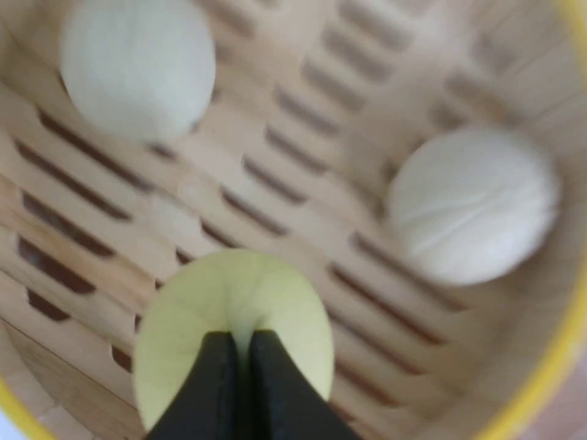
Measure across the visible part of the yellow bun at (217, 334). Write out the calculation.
True span ≈ 4.4 cm
Edge pixels: (134, 349), (326, 315)
Span in pixels = √((326 - 134)² + (349 - 315)²) = 195 px
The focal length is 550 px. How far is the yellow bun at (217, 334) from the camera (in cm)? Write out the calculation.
Depth = focal length · true span / span in pixels = 550 · 4.4 / 195 = 12.4 cm
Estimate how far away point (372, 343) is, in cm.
23.4
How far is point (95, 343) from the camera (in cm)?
22.6
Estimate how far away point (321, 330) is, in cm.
12.5
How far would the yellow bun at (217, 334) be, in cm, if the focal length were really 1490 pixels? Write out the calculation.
Depth = focal length · true span / span in pixels = 1490 · 4.4 / 195 = 33.6 cm
